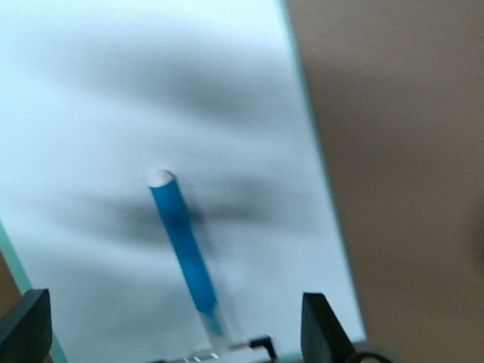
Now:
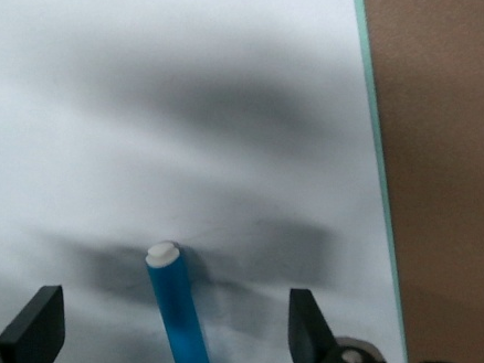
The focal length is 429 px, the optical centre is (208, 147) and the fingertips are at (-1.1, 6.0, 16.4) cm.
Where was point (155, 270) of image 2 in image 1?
[156, 189]
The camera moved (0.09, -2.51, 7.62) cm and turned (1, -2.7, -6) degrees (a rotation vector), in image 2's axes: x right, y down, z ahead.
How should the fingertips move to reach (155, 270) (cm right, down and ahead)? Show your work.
In image 1: (156, 189)
Lens distortion: small
Without the rotation = (156, 189) rotated by (-1, 2.7, 6) degrees = (172, 192)
Shift in y = 192 − 270 = -78 px
Pixels from centre = 192 − 147 = 45 px
Depth = (focal length × move down − pixels from centre × move ahead) ÷ shift = (429 × (-2.51) − 45 × 7.62) ÷ (-78) = (-1076.79 − 342.9) ÷ (-78) = -1419.69 ÷ (-78) = 18.2 cm
Right of the camera = (x − centre x) × depth ÷ focal length = (155 − 208) × 18.2 ÷ 429 = -2.2 cm
Down from the camera = (y − centre y) × depth ÷ focal length = (270 − 147) × 18.2 ÷ 429 = 5.2 cm
From the fingertips = (right, down, depth) − fingertips = (-2.2, 5.2, 18.2) − (-1.1, 6.0, 16.4) = (-1.1, -0.8, 1.8) cm
Would closing now pinch that exact spot? no
